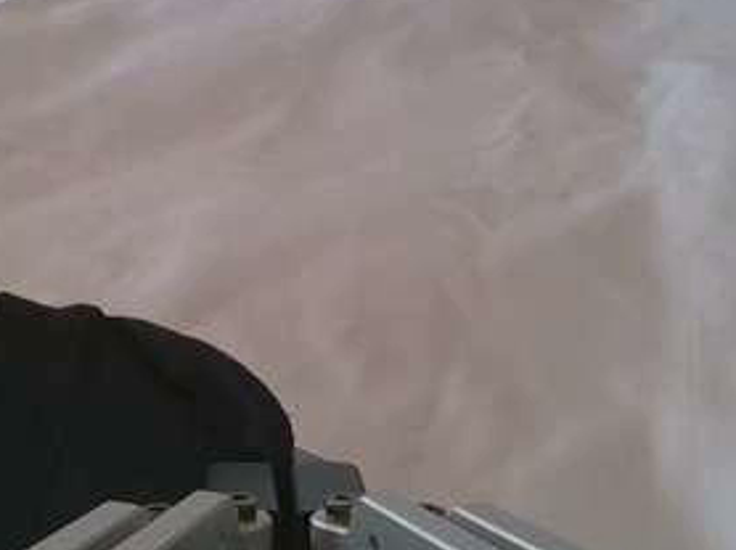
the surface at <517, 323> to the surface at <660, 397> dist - 5.1 cm.
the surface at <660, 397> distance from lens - 31.5 cm.
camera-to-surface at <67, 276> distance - 36.0 cm.
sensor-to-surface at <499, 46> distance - 57.9 cm.
